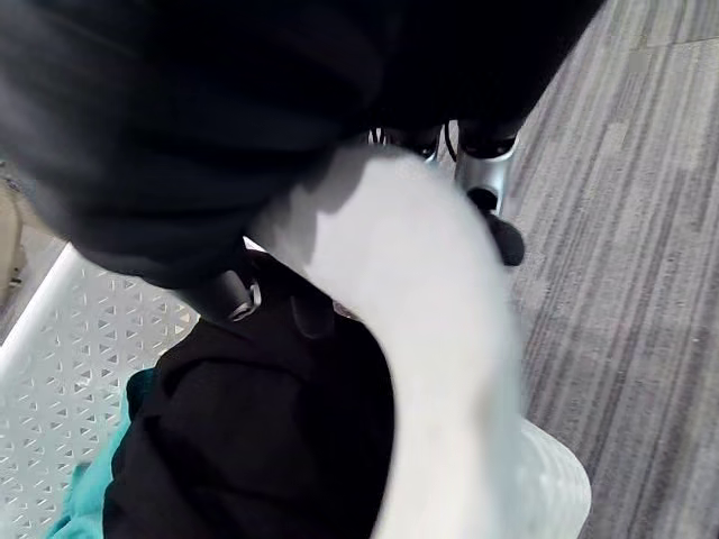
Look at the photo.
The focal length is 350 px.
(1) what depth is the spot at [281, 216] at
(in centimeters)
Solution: It's roughly 9.2 cm from the lens.
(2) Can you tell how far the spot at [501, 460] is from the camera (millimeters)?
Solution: The spot at [501, 460] sits about 79 mm away.
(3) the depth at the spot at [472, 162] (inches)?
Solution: 4.3 in or so.
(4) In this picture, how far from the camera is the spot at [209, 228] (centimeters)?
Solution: Around 7.7 cm.
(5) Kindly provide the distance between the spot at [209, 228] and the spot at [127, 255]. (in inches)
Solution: My estimate is 0.7 in.
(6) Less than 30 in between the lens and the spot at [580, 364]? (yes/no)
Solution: yes
